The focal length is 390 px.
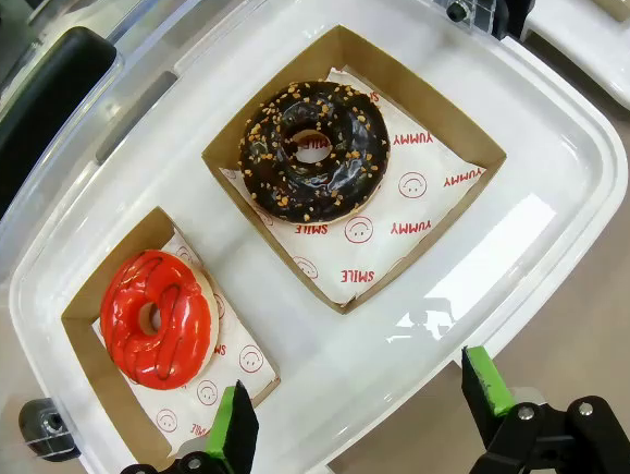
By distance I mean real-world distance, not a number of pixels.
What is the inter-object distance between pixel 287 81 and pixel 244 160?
61mm

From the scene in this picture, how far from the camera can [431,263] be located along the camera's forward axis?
23.2cm

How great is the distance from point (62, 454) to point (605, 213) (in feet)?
1.413

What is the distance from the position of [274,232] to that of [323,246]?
3.1 cm

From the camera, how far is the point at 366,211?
0.775 feet

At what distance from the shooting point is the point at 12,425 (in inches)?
12.08

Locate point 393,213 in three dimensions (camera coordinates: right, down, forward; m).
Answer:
(0.047, -0.014, 0.234)

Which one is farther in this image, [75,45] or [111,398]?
[111,398]

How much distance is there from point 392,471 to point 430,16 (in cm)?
31.1

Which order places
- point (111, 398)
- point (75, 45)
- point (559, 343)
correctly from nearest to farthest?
1. point (75, 45)
2. point (559, 343)
3. point (111, 398)

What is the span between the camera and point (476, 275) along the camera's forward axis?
223 mm

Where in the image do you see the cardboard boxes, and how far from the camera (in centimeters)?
(430,101), 22.9 centimeters

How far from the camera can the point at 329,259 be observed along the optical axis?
0.233 meters

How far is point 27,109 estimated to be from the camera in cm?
6.8

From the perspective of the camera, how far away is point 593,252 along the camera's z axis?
0.215 metres

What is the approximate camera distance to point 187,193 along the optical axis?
27.9cm

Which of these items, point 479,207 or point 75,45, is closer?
point 75,45

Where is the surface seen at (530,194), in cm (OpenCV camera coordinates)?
(13.5, -2.7, 22.1)
